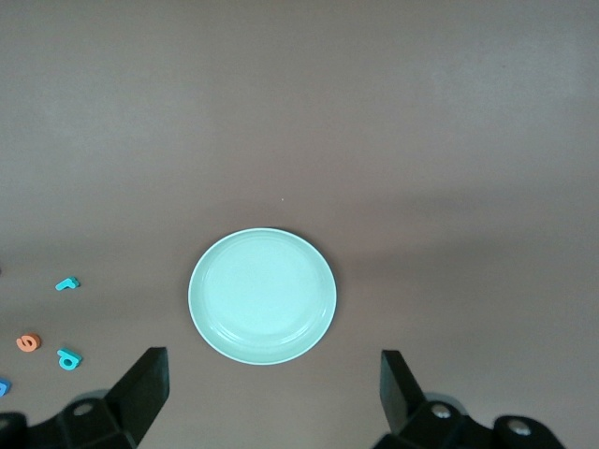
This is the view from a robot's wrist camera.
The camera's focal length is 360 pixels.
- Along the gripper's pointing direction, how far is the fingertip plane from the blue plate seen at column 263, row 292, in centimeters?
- Approx. 33.6 cm.
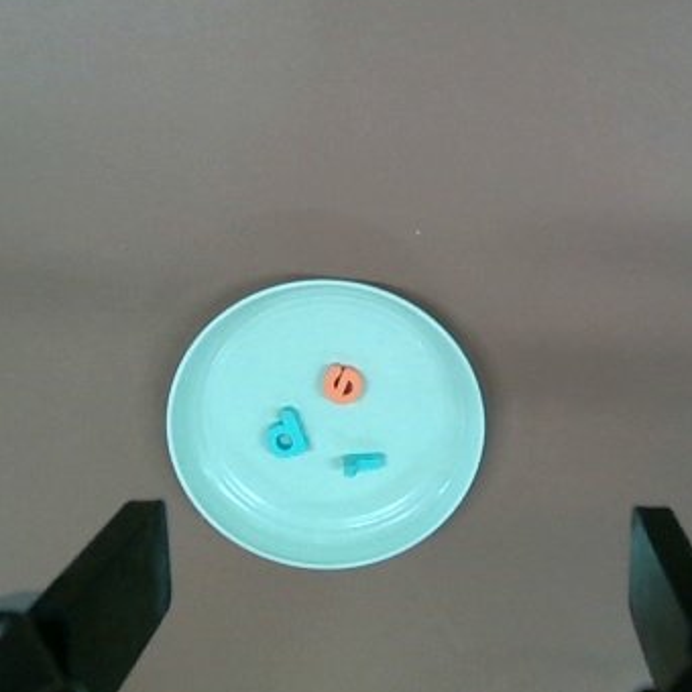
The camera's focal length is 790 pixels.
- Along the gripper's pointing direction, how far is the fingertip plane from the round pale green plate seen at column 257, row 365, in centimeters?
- Approx. 33.4 cm.
